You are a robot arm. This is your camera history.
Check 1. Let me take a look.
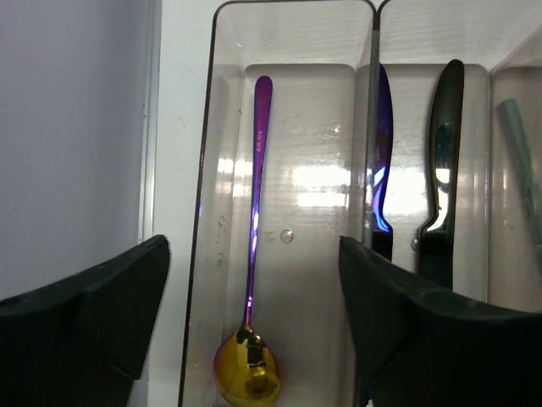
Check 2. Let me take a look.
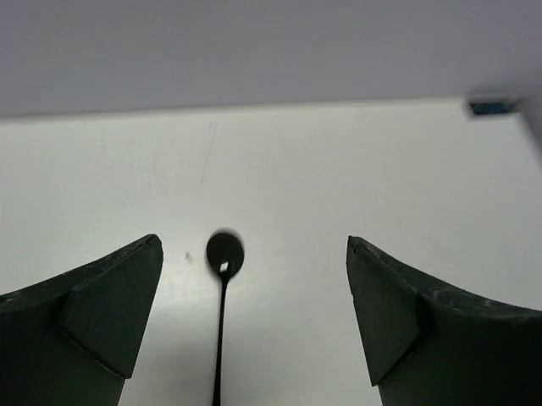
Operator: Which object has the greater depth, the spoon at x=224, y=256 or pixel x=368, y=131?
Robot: Pixel x=368, y=131.
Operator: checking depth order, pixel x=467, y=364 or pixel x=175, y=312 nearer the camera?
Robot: Pixel x=467, y=364.
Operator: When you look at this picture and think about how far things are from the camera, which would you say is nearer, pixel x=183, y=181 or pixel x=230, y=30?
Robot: Pixel x=230, y=30.
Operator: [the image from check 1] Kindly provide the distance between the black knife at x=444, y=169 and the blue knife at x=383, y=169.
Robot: About 0.035 meters.
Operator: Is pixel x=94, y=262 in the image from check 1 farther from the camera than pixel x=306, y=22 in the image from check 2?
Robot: No.
